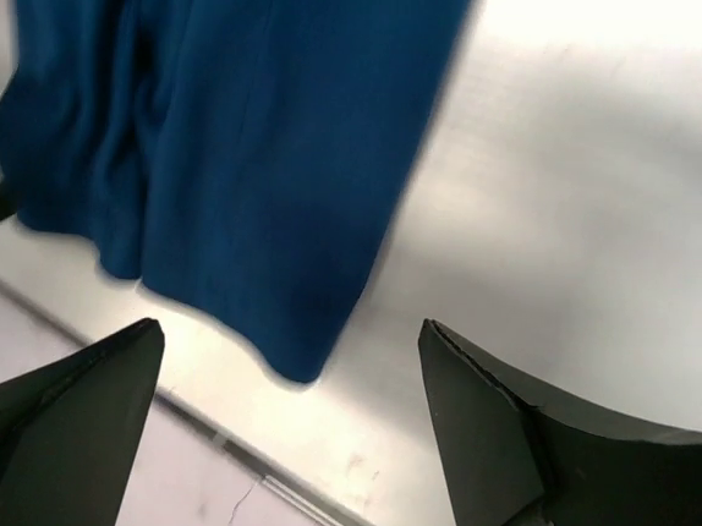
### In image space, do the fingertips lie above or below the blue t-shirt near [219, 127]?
In the 2D image, the fingertips are below the blue t-shirt near [219, 127].

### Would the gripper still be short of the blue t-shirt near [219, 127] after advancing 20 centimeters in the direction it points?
no

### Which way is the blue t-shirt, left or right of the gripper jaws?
Looks like left.

